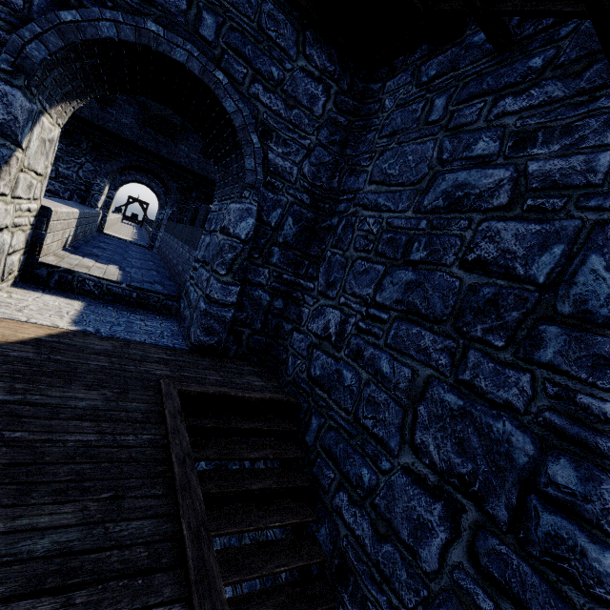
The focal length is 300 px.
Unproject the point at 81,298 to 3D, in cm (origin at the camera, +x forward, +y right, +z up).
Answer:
(597, -437, 12)

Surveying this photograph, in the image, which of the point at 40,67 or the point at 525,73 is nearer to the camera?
the point at 525,73

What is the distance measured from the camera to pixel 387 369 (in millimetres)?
3723

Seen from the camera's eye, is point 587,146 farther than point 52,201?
No

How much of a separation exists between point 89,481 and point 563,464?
11.3 ft

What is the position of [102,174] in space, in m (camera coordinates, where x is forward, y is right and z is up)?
(13.61, -9.04, 5.81)

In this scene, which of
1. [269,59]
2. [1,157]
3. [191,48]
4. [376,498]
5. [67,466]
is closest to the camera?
[67,466]

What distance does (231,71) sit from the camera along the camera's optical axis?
4.66 meters

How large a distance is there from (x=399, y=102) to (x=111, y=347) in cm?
580

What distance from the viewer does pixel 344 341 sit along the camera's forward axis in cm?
449

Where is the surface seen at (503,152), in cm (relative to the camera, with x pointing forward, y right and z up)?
(321, 209, 160)

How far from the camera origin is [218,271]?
16.9ft

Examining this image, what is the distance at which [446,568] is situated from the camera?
2652 mm

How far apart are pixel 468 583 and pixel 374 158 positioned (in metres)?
5.36

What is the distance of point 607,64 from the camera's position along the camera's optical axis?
8.63ft

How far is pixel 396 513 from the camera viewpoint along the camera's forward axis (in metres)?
3.16

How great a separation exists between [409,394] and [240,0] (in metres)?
5.97

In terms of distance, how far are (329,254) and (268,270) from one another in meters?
1.21

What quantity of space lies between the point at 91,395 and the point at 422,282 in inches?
151

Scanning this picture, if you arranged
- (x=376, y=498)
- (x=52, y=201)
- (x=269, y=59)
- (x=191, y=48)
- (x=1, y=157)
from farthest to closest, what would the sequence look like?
(x=52, y=201) → (x=269, y=59) → (x=191, y=48) → (x=1, y=157) → (x=376, y=498)

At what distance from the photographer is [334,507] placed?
12.6 feet

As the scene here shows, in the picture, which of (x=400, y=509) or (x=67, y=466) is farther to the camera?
(x=400, y=509)

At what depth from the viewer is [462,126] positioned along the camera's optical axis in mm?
3730
